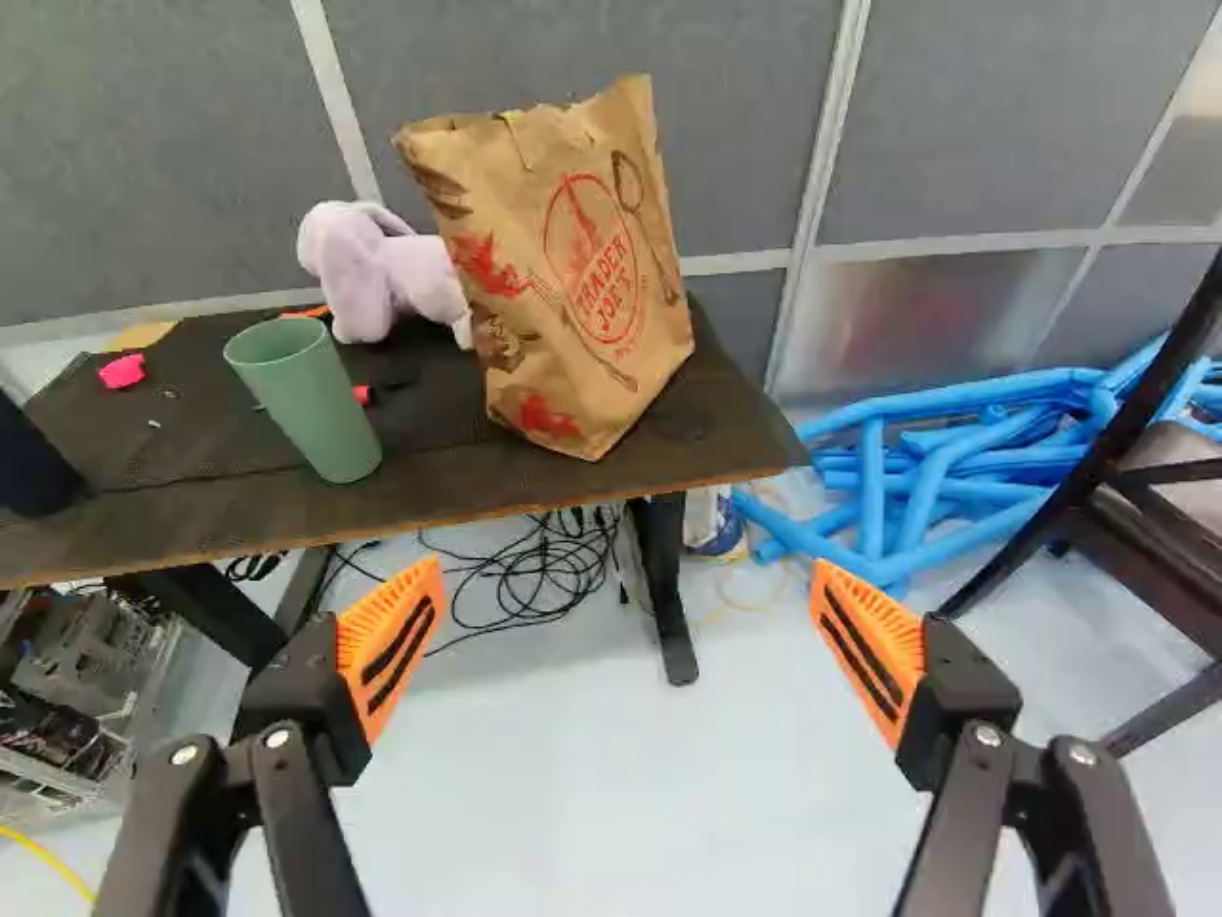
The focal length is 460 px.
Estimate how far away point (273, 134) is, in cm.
80.3
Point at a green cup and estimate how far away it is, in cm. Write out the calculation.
Position in the image: (287, 362)
Edge pixels: (278, 423), (344, 371)
Apparent size = √((344 - 278)² + (423 - 371)²) = 84 px
Physical size ≈ 8.1 cm
Depth = focal length · physical size / apparent size = 460 · 8.1 / 84 = 44.4 cm
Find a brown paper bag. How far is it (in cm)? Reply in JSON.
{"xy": [545, 195], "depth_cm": 45.4}
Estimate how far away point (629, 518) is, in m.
1.303
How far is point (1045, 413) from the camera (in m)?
1.331
